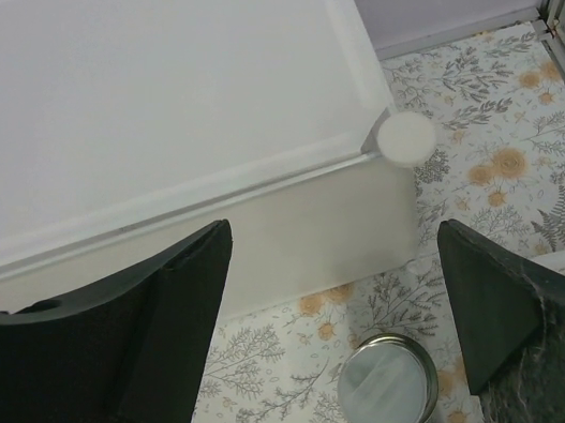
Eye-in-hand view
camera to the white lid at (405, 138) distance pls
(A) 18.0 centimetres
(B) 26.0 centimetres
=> (B) 26.0 centimetres
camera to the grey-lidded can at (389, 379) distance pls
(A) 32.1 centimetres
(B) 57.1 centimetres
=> (A) 32.1 centimetres
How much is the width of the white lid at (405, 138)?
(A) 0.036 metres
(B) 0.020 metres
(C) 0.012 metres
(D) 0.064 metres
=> (A) 0.036 metres
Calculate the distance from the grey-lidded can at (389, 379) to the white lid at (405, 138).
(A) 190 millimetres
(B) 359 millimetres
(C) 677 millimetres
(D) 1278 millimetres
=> (A) 190 millimetres
